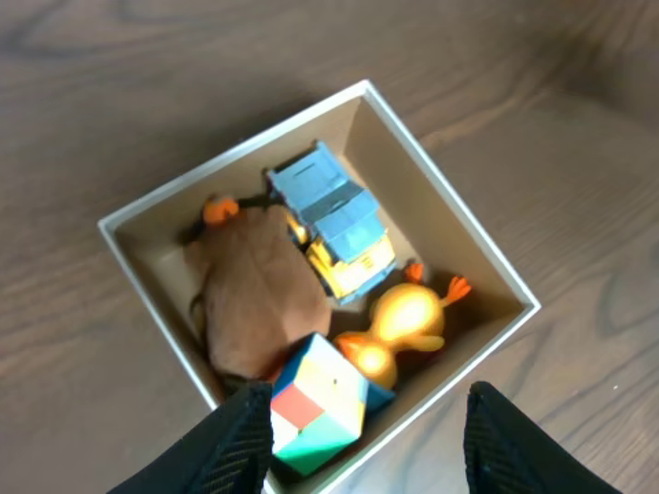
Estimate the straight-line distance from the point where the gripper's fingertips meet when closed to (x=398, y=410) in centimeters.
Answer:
18.1

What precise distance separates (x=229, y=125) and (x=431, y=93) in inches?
7.43

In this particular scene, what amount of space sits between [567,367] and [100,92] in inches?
17.64

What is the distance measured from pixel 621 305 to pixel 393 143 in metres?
0.270

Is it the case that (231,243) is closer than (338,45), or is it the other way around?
(231,243)

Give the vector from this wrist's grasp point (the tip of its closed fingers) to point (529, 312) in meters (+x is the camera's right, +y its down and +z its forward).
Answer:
(0.114, 0.006, 0.165)

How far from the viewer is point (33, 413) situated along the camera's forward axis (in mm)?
307

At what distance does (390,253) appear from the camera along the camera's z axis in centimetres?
31.2

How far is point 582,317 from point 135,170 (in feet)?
1.293

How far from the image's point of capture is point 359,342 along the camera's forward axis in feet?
0.975

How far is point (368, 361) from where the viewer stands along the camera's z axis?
292 mm

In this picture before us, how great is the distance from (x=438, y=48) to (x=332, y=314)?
28.3cm

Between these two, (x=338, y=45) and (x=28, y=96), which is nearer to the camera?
(x=28, y=96)

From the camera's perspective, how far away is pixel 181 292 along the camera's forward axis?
0.339m

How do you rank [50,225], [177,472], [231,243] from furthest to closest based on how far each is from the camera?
1. [50,225]
2. [231,243]
3. [177,472]

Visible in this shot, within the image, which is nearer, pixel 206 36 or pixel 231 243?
pixel 231 243

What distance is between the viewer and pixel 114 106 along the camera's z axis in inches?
14.63

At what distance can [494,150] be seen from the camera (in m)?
0.410

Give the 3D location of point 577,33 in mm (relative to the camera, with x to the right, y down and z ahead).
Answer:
(270, -233, 463)

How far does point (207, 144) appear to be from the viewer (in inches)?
14.70

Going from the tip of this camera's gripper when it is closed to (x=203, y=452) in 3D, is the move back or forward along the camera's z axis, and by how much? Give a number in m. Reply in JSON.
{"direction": "back", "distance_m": 0.030}

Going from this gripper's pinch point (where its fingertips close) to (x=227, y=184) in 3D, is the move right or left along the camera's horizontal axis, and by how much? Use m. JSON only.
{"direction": "left", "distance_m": 0.071}

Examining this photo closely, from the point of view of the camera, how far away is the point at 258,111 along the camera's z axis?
38.8cm

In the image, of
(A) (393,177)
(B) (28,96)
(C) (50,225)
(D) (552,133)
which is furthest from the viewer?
(D) (552,133)

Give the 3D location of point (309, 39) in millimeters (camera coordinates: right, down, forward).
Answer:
(-18, -192, 414)

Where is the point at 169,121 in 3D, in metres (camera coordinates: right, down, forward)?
(-0.130, -0.103, 0.374)

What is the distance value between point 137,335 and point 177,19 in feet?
0.894
